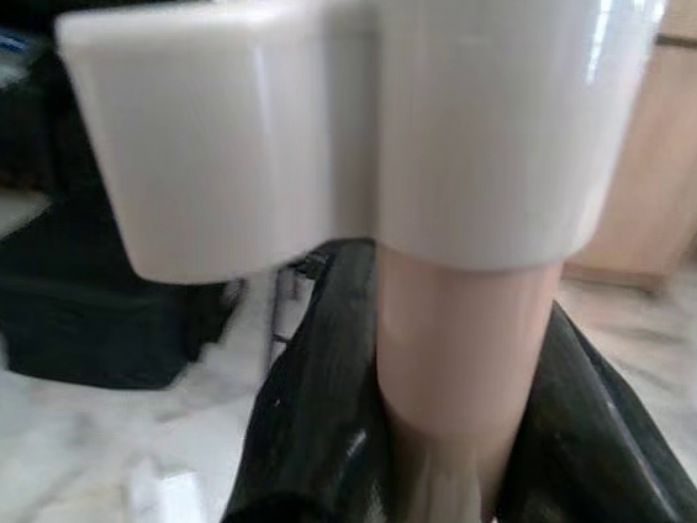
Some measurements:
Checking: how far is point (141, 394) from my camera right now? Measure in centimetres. Close to 89.7 cm.
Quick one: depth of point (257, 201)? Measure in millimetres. Roughly 65 mm.
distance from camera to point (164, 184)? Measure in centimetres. Its depth is about 6.4 cm.
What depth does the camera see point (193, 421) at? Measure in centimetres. Roughly 87.4 cm from the viewpoint.
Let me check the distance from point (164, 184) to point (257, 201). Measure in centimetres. About 1.2 cm, straight-line.
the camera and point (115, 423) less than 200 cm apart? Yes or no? Yes.
